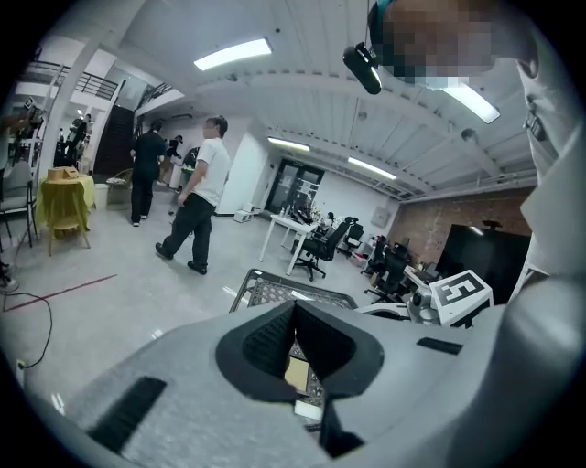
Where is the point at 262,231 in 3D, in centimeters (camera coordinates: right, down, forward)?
(-82.1, -4.1, 367.9)

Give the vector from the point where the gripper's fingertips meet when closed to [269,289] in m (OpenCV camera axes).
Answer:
(-0.113, 0.202, 0.487)

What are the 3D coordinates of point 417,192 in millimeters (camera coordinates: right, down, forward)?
(3626, -1196, 3155)

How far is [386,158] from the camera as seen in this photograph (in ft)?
8.810

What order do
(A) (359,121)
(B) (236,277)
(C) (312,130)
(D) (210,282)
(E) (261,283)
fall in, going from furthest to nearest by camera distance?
(C) (312,130) > (A) (359,121) > (B) (236,277) > (D) (210,282) > (E) (261,283)

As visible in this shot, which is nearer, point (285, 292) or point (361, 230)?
point (285, 292)

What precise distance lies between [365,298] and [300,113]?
3845mm

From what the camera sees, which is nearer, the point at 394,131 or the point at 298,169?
the point at 394,131

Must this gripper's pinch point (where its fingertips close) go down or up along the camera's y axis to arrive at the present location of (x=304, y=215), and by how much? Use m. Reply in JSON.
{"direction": "up", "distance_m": 0.434}

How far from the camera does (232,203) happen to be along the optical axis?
371.1cm

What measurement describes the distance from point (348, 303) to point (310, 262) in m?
1.681

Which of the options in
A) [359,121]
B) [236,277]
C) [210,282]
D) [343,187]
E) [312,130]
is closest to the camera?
[210,282]

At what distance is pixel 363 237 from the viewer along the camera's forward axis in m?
4.477

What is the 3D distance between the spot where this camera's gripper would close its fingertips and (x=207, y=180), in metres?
1.259

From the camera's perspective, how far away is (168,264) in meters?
1.196

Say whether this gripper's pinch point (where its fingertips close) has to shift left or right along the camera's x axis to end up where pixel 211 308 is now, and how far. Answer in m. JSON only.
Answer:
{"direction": "left", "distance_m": 0.712}

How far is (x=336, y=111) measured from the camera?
1.947 meters

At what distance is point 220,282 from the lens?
4.462 ft

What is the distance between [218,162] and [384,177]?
428.0cm

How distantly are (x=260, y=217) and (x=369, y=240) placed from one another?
401.9 centimetres

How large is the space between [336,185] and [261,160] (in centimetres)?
264.1

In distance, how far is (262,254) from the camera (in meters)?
2.101

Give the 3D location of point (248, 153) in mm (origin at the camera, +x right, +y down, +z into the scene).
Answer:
(-1228, -2237, 3444)

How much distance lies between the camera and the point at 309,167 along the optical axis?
15.257 ft

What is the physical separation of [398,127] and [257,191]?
426.9 centimetres

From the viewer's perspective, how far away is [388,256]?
1950 mm

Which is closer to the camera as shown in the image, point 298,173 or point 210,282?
point 210,282
